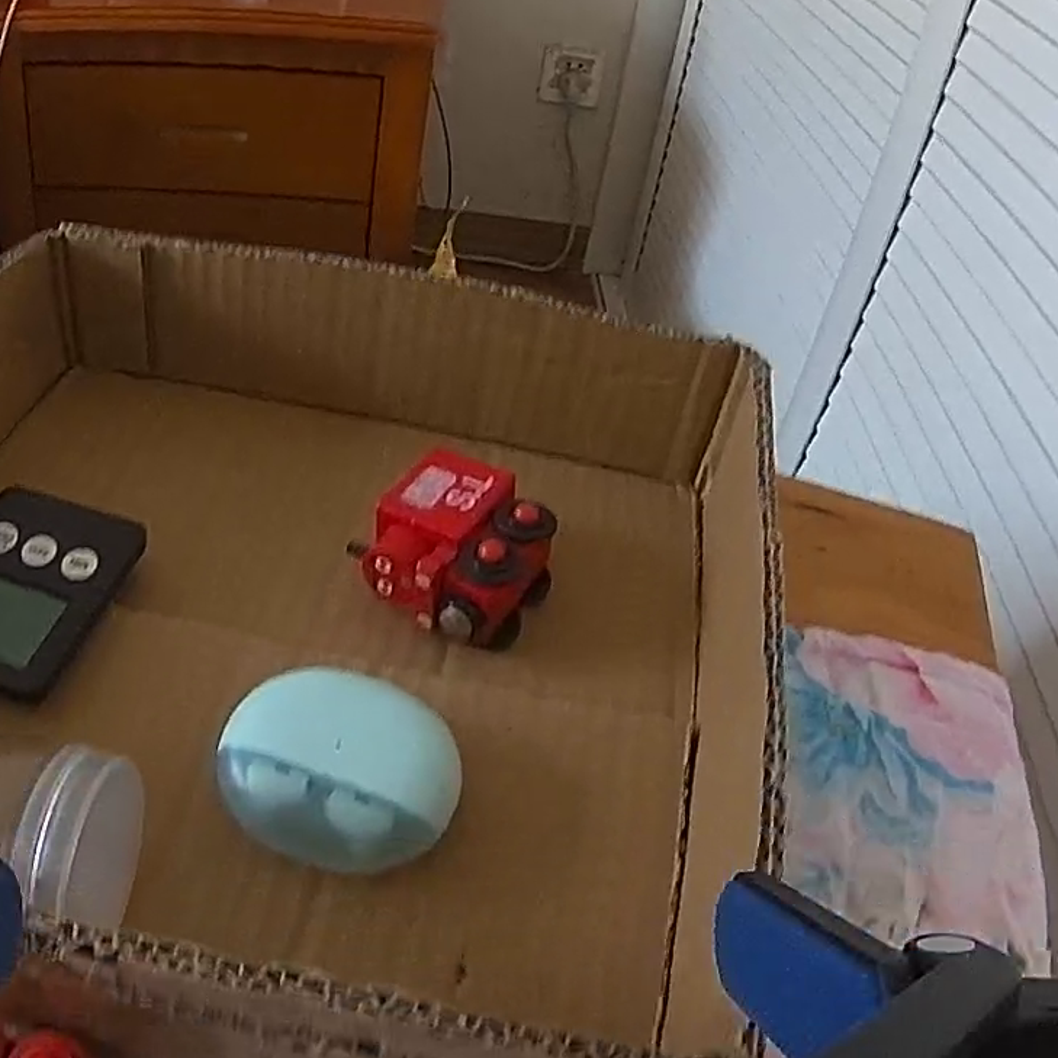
The cardboard box or the pale blue case: which one is nearer the camera?

the cardboard box

The black timer or the wooden nightstand: which one is nearer the camera?

the black timer

Width across the pale blue case, please.

about 2.4 in

How far do you reckon the pale blue case at x=338, y=768 is from the red toy train at x=462, y=550?

about 3.2 in

